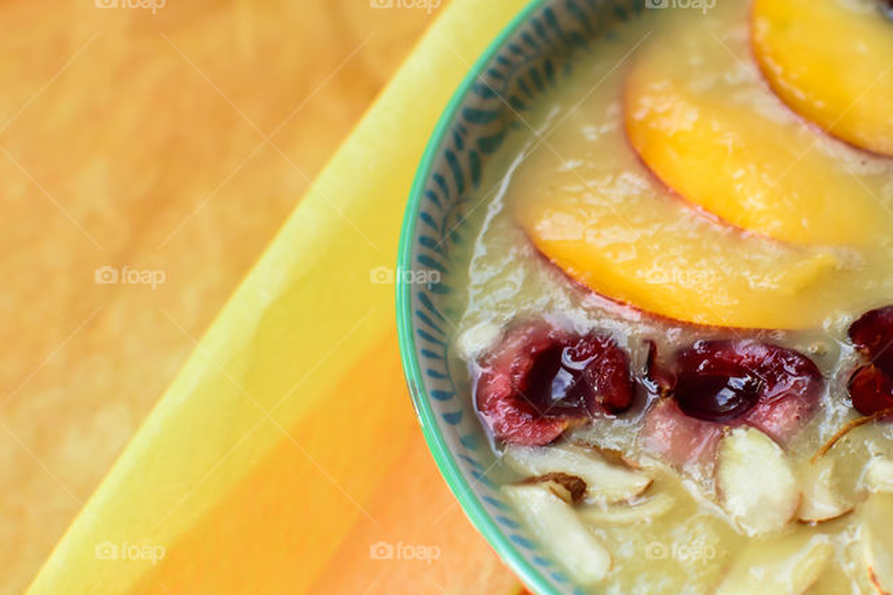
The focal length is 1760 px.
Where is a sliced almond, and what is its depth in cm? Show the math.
Position in the image: (582, 468)
Endpoints: (504, 452), (647, 486)
Span in the image = sqrt((647 - 504)^2 + (486 - 452)^2) = 147 px
Physical span ≈ 2.1 cm
Depth = focal length * physical span / span in the image = 1760 * 2.1 / 147 = 25.1 cm
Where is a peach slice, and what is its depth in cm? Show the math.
Position in the image: (663, 251)
Endpoints: (512, 188), (829, 311)
Span in the image = sqrt((829 - 512)^2 + (311 - 188)^2) = 340 px
Physical span ≈ 5.1 cm
Depth = focal length * physical span / span in the image = 1760 * 5.1 / 340 = 26.4 cm
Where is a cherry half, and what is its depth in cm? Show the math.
Position in the image: (551, 383)
Endpoints: (475, 400), (629, 365)
Span in the image = sqrt((629 - 475)^2 + (400 - 365)^2) = 158 px
Physical span ≈ 2.3 cm
Depth = focal length * physical span / span in the image = 1760 * 2.3 / 158 = 25.6 cm
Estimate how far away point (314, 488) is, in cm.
29.1
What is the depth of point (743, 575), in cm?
23.8
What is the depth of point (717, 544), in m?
0.242
